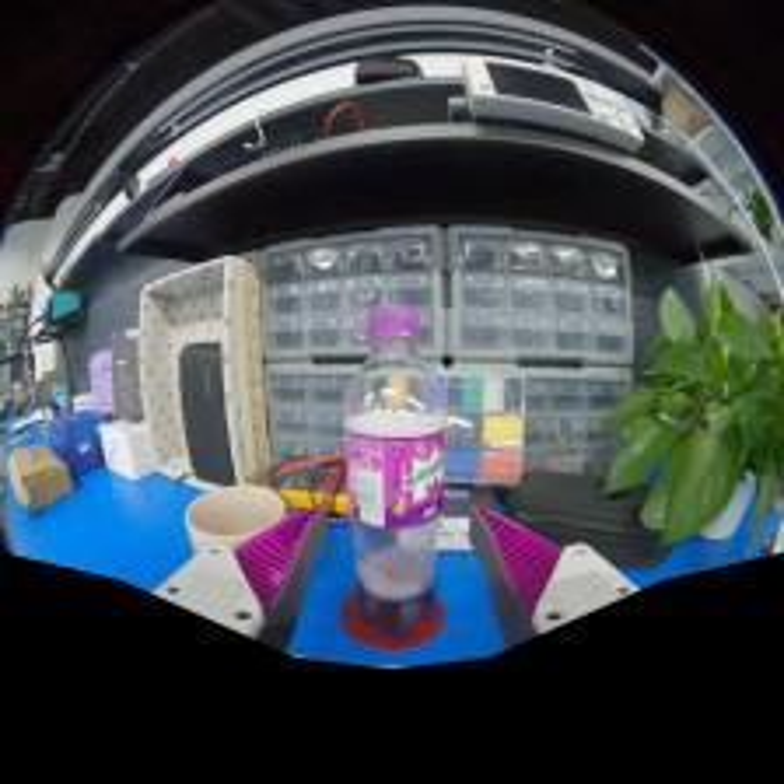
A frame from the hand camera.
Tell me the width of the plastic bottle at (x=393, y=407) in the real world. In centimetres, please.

5.2

